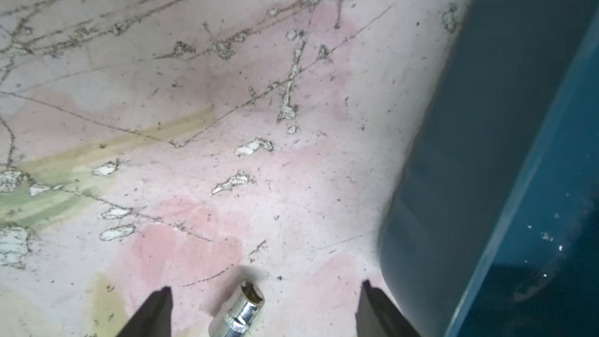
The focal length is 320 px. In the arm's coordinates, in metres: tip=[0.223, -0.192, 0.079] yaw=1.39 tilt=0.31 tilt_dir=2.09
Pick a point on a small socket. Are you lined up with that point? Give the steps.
Small socket: at (236, 322)
Where the gripper would land: (233, 197)
Gap right in the picture ≈ -0.003 m
Gap up in the picture ≈ -0.058 m
Picture right, in the arm's axes = (cos(yaw), sin(yaw)) = (cos(1.39), sin(1.39)) = (0.180, 0.984)
Picture up, in the arm's axes = (-sin(yaw), cos(yaw)) = (-0.984, 0.180)
Move = gap right × picture right + gap up × picture up = -0.003 × (0.180, 0.984) + (-0.058) × (-0.984, 0.180) = (0.057, -0.013) m
Goal = tip + move = (0.223, -0.192) + (0.057, -0.013) = (0.280, -0.205) m
Distance to move = √(0.057² + (-0.013)²) = 0.058 m
Lined up (within 0.02 m)? 0.058 ≥ 0.02, so no
